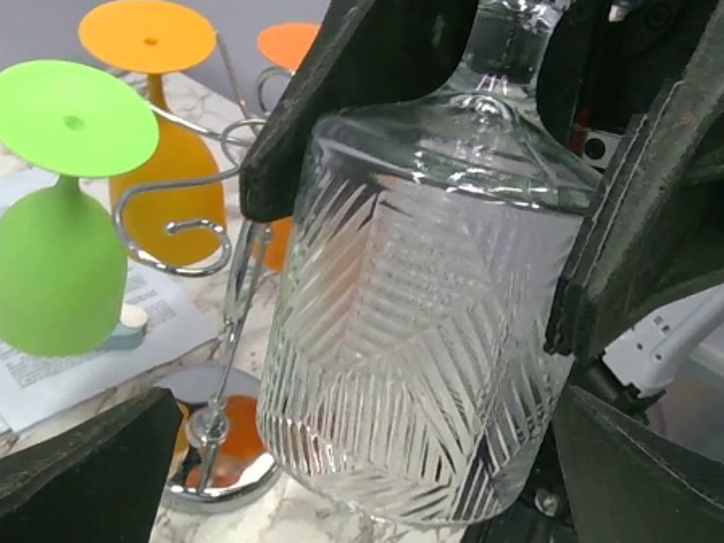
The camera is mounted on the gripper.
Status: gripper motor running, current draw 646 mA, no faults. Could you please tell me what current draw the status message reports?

The reported current draw is 646 mA.

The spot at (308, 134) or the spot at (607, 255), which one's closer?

spot at (607, 255)

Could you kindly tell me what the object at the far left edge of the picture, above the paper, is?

A green stemmed goblet

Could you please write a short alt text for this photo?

A dark gripper holds a clear patterned glass above a marble-look table.

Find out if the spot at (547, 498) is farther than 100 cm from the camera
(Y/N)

N

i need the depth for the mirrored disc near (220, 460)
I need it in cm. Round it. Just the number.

54

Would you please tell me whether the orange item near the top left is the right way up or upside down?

It is upside down, with its round foot at the top.

